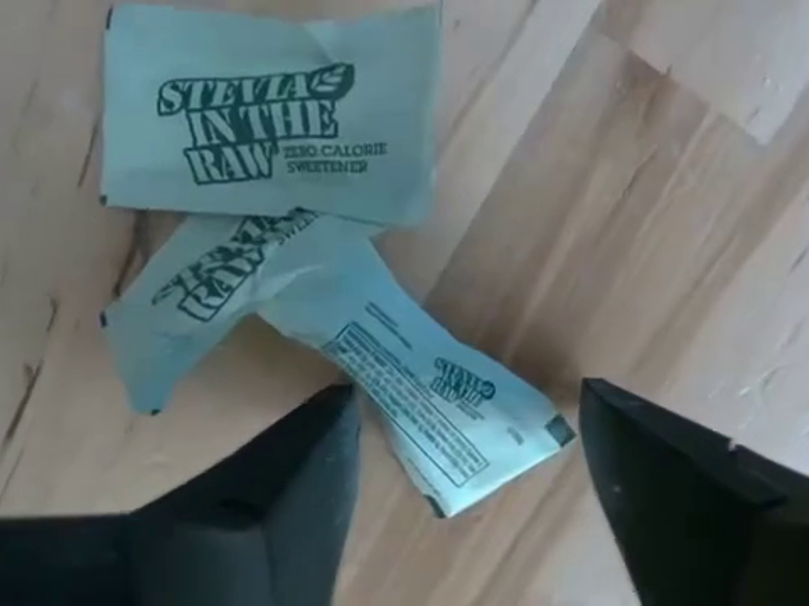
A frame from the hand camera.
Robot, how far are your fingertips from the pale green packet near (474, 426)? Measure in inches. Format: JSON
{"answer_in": 0.3}

